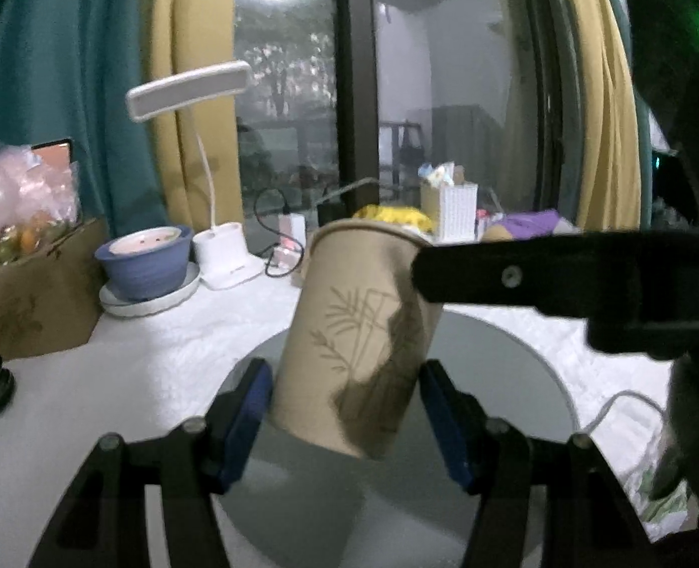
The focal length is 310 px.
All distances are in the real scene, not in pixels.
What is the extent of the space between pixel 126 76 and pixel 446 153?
0.80m

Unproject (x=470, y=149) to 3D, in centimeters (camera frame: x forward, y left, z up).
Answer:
(84.1, -37.6, 41.8)

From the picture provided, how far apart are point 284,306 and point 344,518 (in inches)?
11.33

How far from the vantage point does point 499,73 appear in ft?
2.56

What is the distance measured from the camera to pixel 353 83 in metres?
0.56

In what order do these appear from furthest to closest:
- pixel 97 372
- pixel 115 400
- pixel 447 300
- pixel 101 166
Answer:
pixel 101 166, pixel 97 372, pixel 115 400, pixel 447 300

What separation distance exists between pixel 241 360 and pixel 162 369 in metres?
0.09

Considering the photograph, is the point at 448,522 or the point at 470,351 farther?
the point at 470,351

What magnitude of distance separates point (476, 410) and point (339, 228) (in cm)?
8.4

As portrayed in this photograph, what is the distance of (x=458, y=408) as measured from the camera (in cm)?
8.3

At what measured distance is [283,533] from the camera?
13.3 centimetres

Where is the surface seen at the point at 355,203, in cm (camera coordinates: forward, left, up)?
(67.4, -1.3, 17.9)

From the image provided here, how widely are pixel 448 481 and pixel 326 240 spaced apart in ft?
0.56

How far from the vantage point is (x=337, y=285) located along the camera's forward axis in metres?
0.11

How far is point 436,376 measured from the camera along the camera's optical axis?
0.10 m

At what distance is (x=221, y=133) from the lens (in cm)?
42.8

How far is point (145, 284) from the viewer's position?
36.2cm

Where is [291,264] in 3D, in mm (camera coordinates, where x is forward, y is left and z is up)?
(506, 96, 33)

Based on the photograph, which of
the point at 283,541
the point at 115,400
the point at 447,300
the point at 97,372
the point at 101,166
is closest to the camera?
the point at 447,300

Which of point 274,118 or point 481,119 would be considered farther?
point 481,119

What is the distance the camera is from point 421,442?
7.81 inches

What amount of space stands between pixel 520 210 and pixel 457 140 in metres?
0.50

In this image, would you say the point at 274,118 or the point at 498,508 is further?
the point at 274,118
